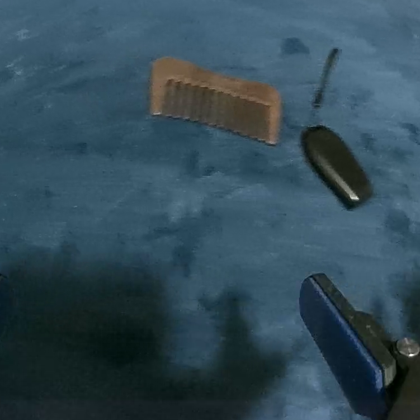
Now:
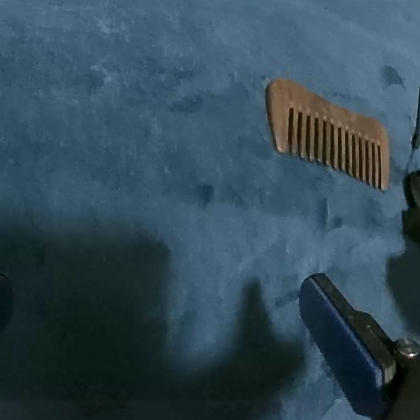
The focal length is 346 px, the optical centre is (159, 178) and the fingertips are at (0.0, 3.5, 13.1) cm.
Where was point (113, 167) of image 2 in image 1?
[10, 136]
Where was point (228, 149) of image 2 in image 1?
[106, 116]
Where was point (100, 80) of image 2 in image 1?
[11, 75]
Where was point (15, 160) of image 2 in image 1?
out of view
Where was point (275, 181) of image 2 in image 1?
[144, 137]
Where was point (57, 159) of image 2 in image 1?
out of view
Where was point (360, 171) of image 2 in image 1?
[242, 127]
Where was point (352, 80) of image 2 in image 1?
[246, 53]
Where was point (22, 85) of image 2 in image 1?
out of view
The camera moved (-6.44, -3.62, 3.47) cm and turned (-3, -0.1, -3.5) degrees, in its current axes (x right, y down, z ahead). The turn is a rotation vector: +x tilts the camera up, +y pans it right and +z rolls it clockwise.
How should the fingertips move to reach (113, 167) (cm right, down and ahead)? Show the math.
Match in image 1: (10, 136)
Lens distortion: too large to triangulate
Depth by eye: about 15.8 cm
Right of the camera = (x - centre x) * depth / focal length = (113 - 159) * 15.8 / 346 = -2.1 cm
Down from the camera = (y - centre y) * depth / focal length = (167 - 178) * 15.8 / 346 = -0.5 cm
Offset = (right, down, depth) - fingertips = (-2.1, -0.5, 15.8) - (0.0, 3.5, 13.1) = (-2.1, -4.0, 2.7) cm
Between the fingers? no
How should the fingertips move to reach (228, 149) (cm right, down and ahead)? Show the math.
Match in image 1: (106, 116)
Lens distortion: small
With the camera's turn undone = (106, 116) rotated by (3, 0.1, 3.5) degrees = (111, 94)
Disparity in x = 111 - 228 = -117 px
Pixels from centre = 111 - 159 = -48 px
Depth = (focal length * move right - pixels from centre * move ahead) / disparity = (346 * (-6.44) - (-48) * 3.47) / (-117) = (-2228.24 - (-166.56)) / (-117) = -2061.68 / (-117) = 17.6 cm
Right of the camera = (x - centre x) * depth / focal length = (228 - 159) * 17.6 / 346 = 3.5 cm
Down from the camera = (y - centre y) * depth / focal length = (149 - 178) * 17.6 / 346 = -1.5 cm
Offset = (right, down, depth) - fingertips = (3.5, -1.5, 17.6) - (0.0, 3.5, 13.1) = (3.5, -5.0, 4.5) cm
Between the fingers? no
